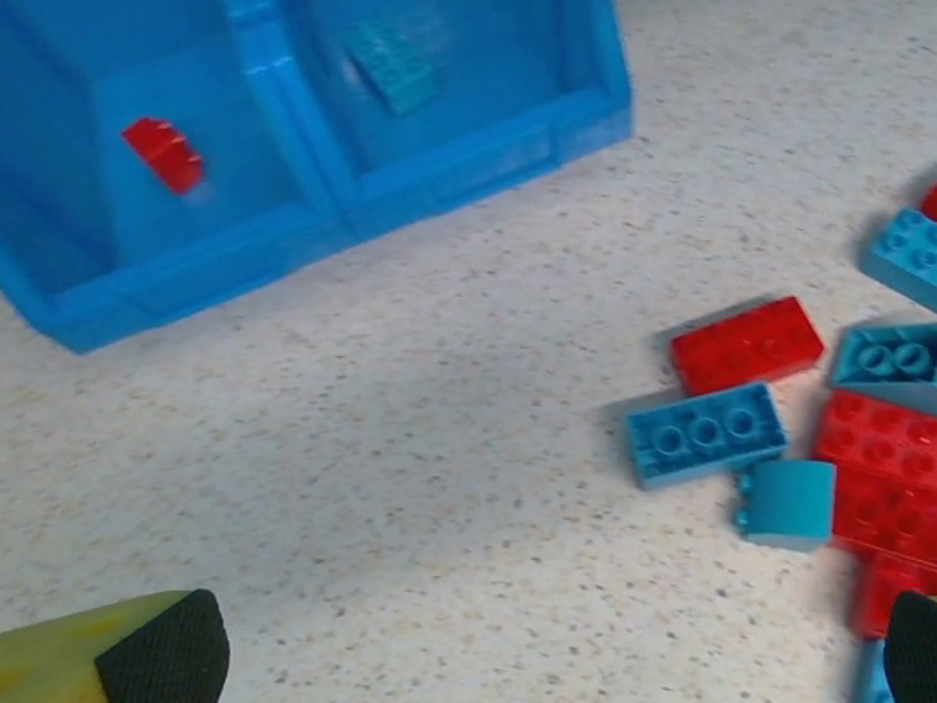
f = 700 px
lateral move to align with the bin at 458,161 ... 4.8 cm left
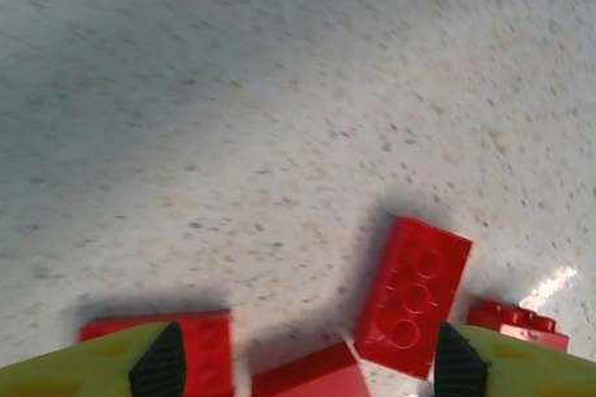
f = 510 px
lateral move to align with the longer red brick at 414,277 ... 4.5 cm right
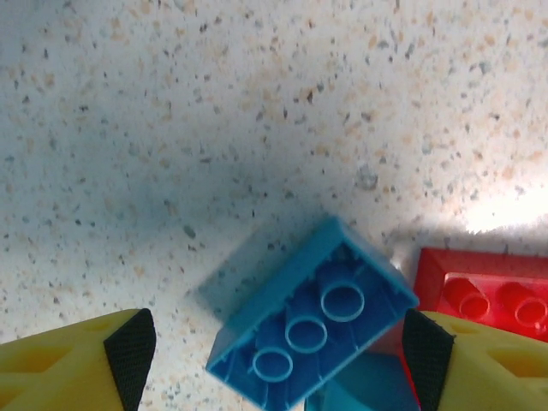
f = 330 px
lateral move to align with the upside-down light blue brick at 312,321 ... 1.1 cm right
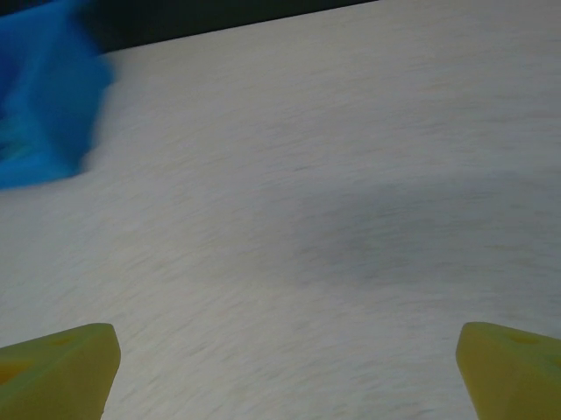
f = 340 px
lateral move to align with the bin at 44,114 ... 27.9 cm left
